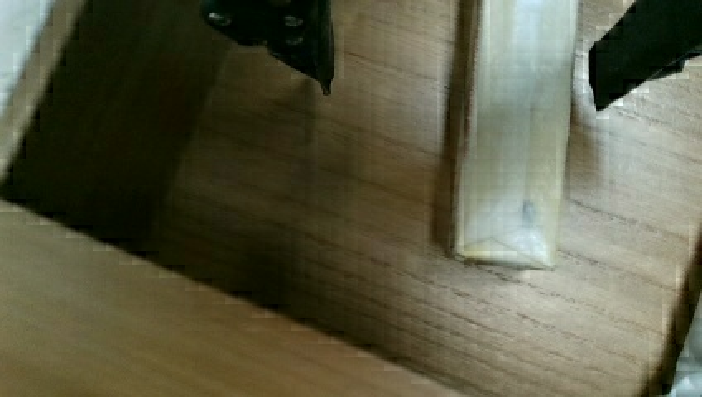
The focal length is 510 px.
Operator: does the camera sit more than 0.37 m from the spot at column 673, row 243
(Y/N)
Robot: N
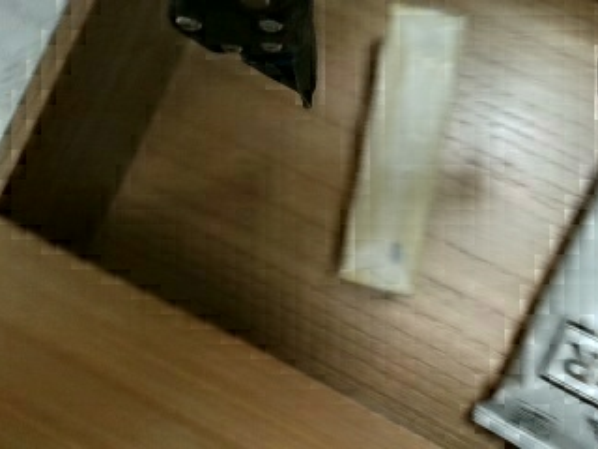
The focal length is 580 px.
Operator: does the camera sit more than 0.2 m from the spot at column 512, row 109
(Y/N)
Robot: Y
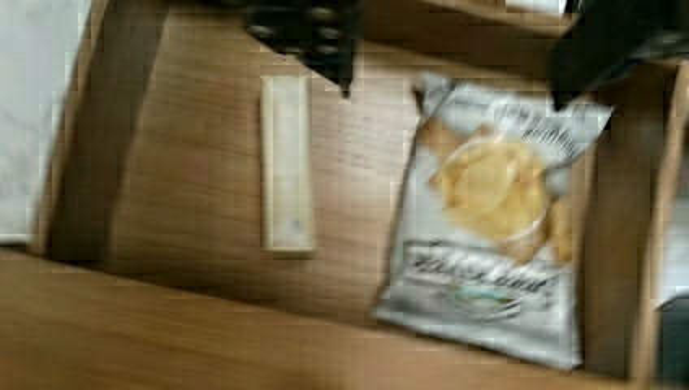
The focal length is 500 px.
Operator: does the camera sit more than 0.2 m from the spot at column 377, row 368
(Y/N)
Robot: Y
